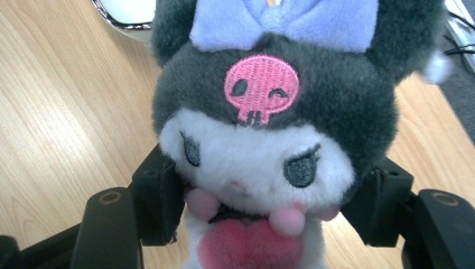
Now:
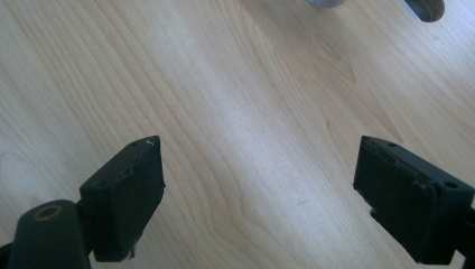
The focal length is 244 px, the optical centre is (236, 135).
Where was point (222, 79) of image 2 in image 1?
hidden
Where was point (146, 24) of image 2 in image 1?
[116, 123]
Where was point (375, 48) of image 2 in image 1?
hidden
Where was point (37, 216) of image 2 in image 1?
on the gripper
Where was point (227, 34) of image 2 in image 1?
hidden
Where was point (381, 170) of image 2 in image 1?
on the gripper
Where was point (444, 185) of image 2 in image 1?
on the gripper
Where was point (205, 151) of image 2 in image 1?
hidden
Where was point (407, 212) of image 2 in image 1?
on the gripper
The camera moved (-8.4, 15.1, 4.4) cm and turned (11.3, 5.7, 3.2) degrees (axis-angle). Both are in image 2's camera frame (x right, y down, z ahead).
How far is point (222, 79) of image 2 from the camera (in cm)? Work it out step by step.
In image 1: hidden, so can't triangulate
Estimated depth ≈ 21.8 cm
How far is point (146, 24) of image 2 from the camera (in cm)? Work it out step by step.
In image 1: (116, 123)
Lens distortion: small
With the camera's turn undone = (116, 123) rotated by (-11.3, -5.7, -3.2) degrees = (83, 180)
Disparity in y = 180 − 24 = 156 px
Pixels from centre = 180 − 135 = 45 px
Depth = (focal length × move down − pixels from centre × move ahead) ÷ disparity = (244 × 15.1 − 45 × 4.4) ÷ 156 = (3684.4 − 198) ÷ 156 = 3486.4 ÷ 156 = 22.3 cm
